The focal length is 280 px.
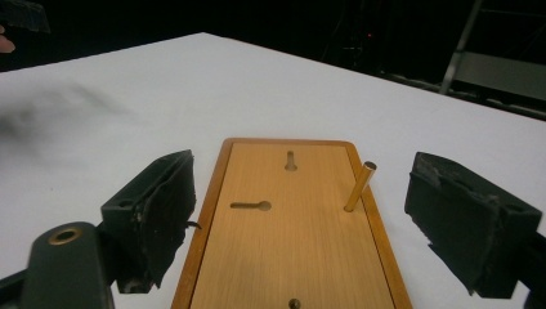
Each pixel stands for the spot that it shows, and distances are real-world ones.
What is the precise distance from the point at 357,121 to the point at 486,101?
6.506 ft

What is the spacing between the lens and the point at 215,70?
47.0 centimetres

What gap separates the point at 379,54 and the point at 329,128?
1.645 metres

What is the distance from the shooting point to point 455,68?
4.936ft

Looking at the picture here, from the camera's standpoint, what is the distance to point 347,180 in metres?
0.216

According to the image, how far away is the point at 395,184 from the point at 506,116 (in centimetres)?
22.9

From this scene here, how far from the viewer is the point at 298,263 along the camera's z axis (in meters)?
0.158

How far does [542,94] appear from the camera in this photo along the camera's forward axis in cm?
141.2

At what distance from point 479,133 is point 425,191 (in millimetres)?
306

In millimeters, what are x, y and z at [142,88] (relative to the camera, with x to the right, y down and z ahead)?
(-189, -96, 406)

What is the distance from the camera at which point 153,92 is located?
39.5 cm

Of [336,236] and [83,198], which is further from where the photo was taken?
[83,198]

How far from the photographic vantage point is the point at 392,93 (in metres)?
0.407

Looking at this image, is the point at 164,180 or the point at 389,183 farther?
the point at 389,183

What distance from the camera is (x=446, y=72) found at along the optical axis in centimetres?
154.4

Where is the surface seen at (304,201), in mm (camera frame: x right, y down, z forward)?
(23, 33, 198)

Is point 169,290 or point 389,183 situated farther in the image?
point 389,183
